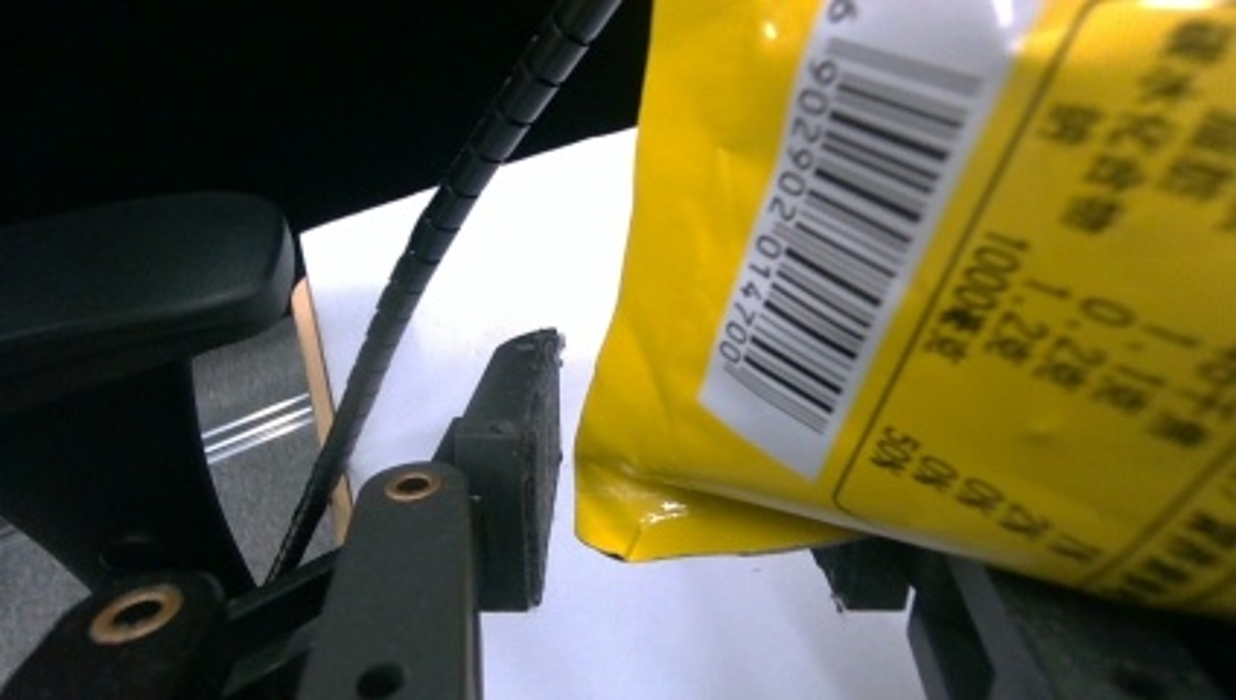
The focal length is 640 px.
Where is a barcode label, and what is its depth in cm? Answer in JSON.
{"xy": [887, 109], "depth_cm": 4.8}
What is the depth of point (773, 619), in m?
0.180
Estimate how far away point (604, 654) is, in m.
0.180
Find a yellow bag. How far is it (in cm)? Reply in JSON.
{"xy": [916, 363], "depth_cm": 5.3}
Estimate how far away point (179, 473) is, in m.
0.277
